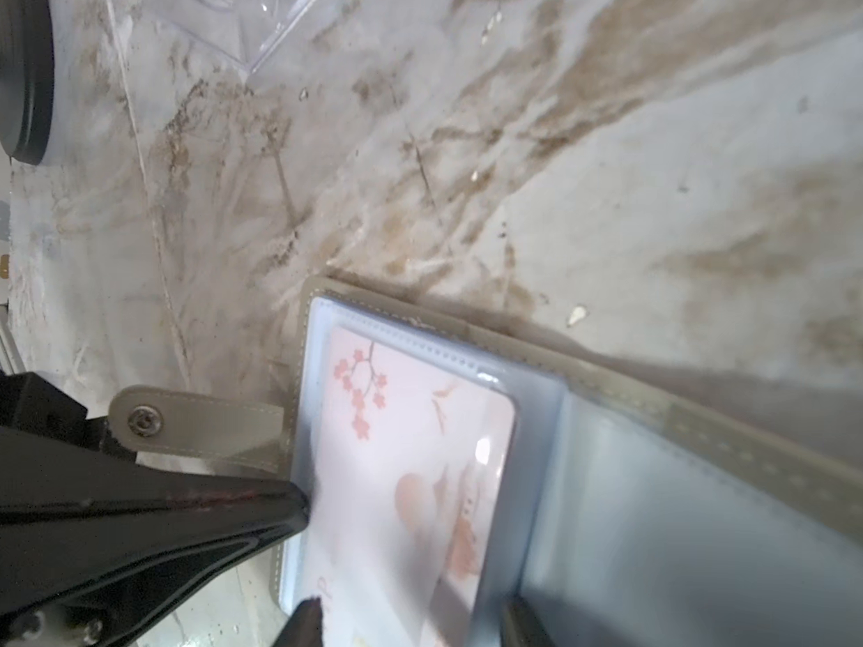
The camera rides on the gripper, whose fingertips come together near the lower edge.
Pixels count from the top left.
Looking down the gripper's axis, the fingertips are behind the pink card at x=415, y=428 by 21 mm.
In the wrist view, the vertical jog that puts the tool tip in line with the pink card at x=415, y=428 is 30 mm up.
